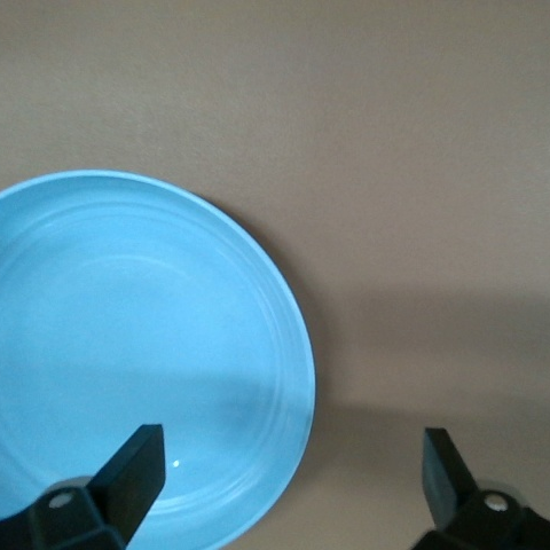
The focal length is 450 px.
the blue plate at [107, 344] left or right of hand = Left.
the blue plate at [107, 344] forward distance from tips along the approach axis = 2.7 in.
